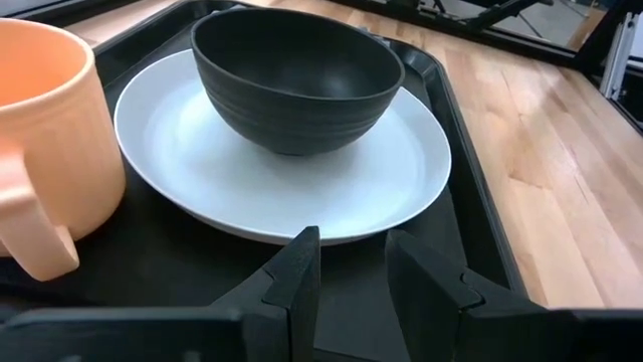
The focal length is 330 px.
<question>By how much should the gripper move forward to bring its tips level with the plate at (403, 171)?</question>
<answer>I'd say 5.7 in.</answer>
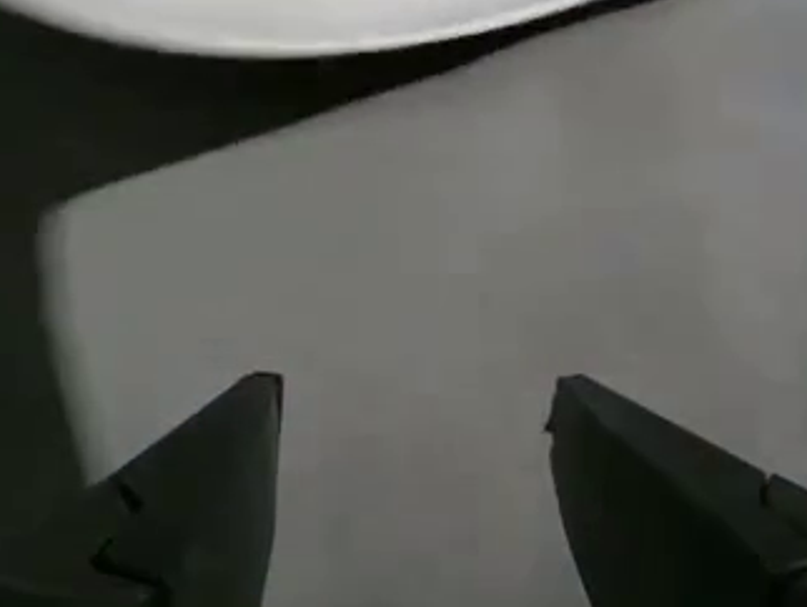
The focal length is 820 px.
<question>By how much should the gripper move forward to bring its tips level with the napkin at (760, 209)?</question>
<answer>I'd say 1.4 in.</answer>
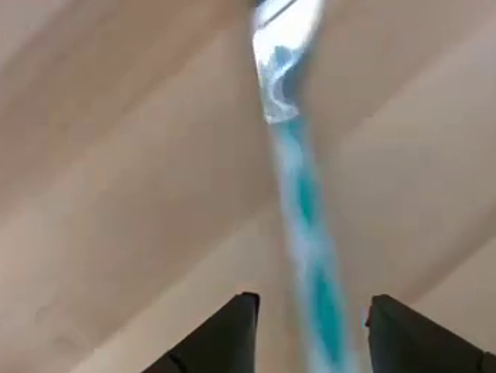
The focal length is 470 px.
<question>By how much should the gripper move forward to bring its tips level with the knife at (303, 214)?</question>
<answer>I'd say 1.1 in.</answer>
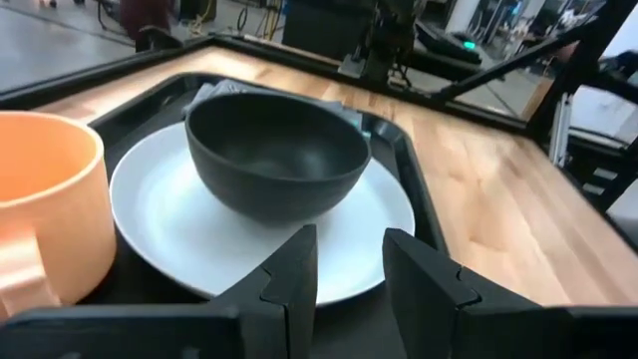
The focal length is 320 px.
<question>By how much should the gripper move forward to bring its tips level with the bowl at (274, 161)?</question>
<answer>I'd say 7.3 in.</answer>
